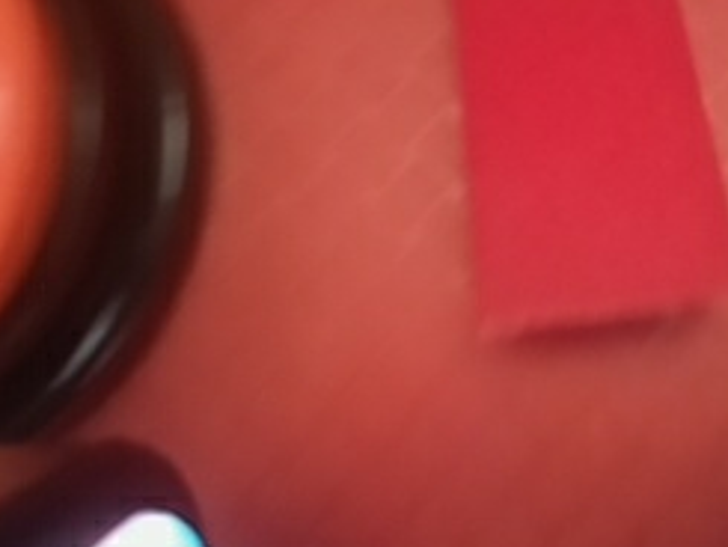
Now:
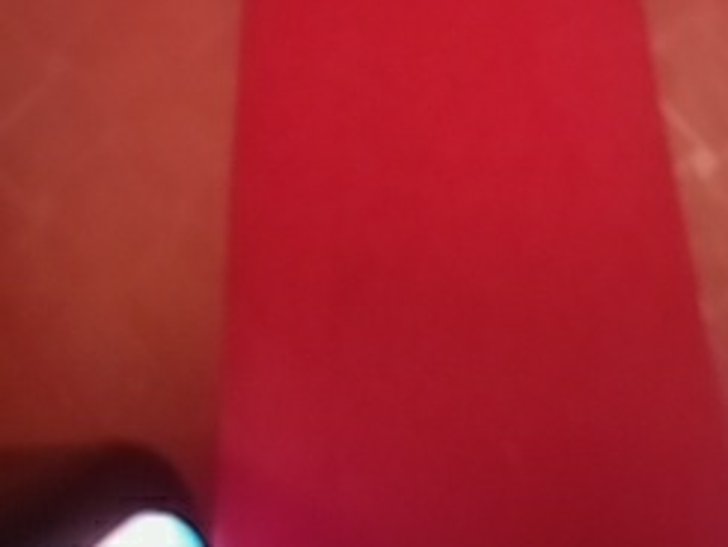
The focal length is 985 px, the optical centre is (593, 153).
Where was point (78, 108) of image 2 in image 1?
[347, 18]
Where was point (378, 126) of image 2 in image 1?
out of view
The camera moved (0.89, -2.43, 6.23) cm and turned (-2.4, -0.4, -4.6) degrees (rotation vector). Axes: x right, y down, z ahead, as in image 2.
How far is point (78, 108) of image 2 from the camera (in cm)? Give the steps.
In image 1: (347, 18)
Lens distortion: too large to triangulate
Depth ~ 7.7 cm
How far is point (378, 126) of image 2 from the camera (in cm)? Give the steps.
In image 1: out of view, so can't triangulate
Depth ~ 6.5 cm
